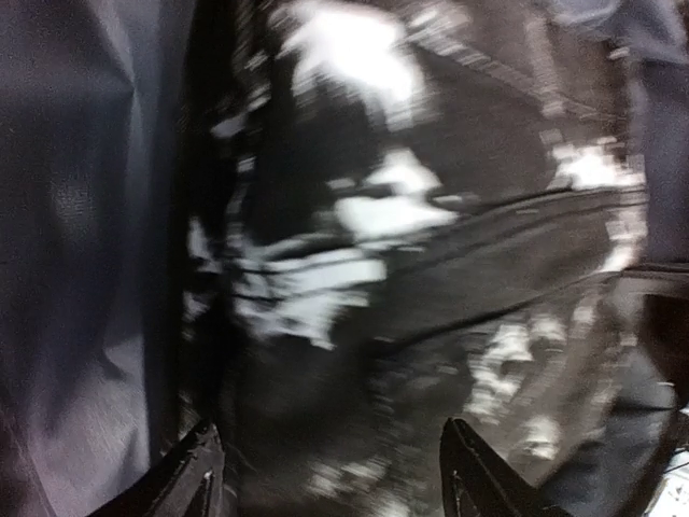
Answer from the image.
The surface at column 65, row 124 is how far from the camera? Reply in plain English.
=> Maybe 0.109 metres.
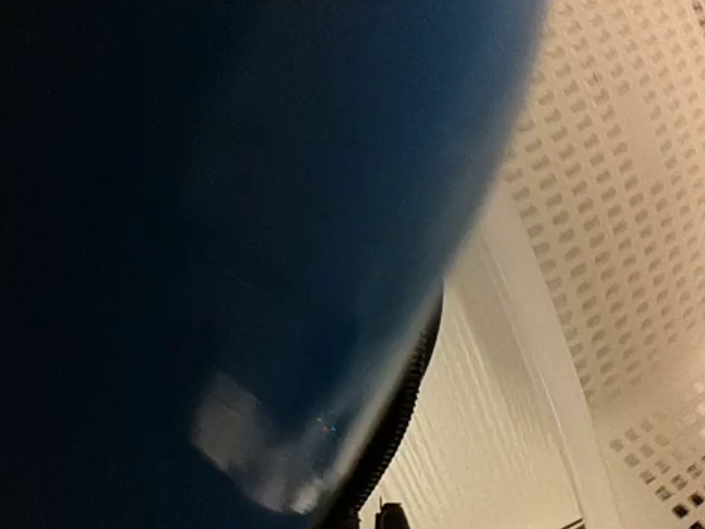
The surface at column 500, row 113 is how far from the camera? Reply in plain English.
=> Maybe 0.225 metres.
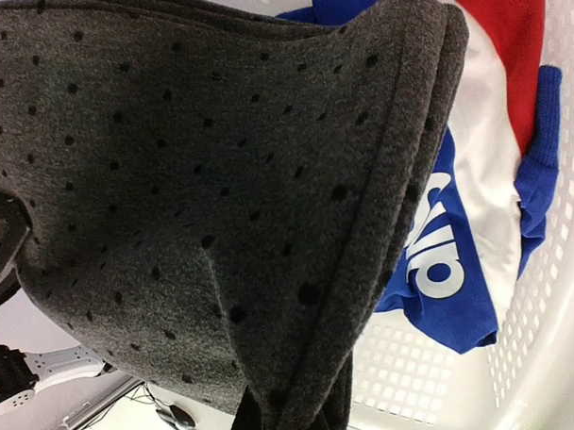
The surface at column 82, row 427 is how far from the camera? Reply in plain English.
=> Maybe 0.675 metres.
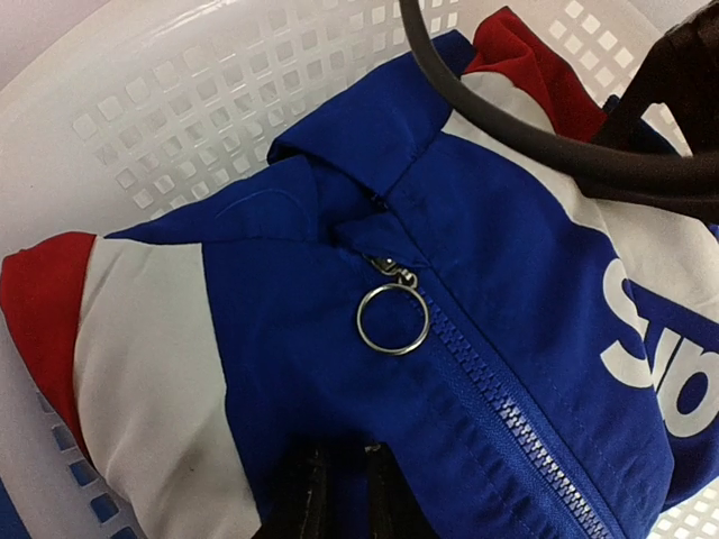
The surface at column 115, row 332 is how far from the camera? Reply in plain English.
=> Maybe 0.105 metres.
